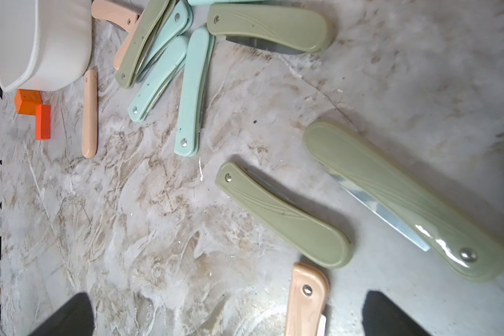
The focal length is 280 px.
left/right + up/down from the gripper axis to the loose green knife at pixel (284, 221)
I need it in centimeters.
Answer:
The gripper should go 3.2 centimeters to the right and 2.4 centimeters down.
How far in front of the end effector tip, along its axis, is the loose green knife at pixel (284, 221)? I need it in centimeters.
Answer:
6.9 centimeters.
